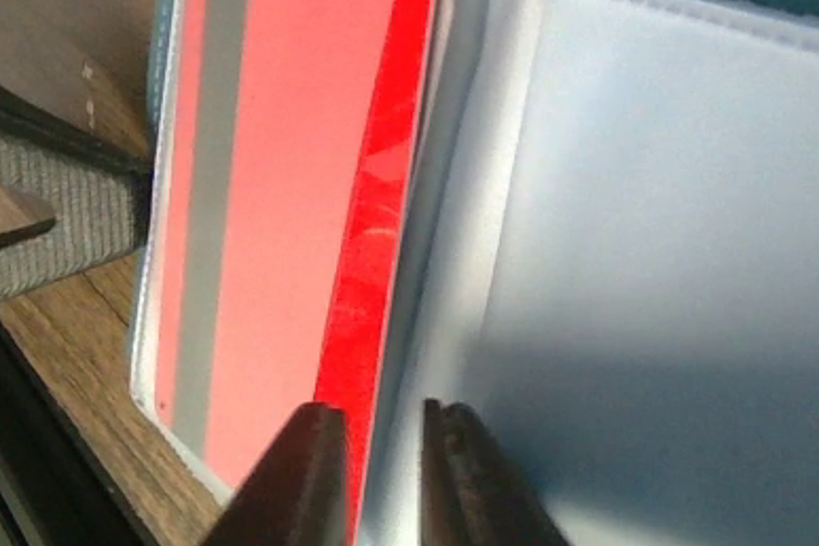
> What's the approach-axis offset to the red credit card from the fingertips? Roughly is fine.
4 cm
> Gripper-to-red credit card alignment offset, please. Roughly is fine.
1 cm to the left; 4 cm up
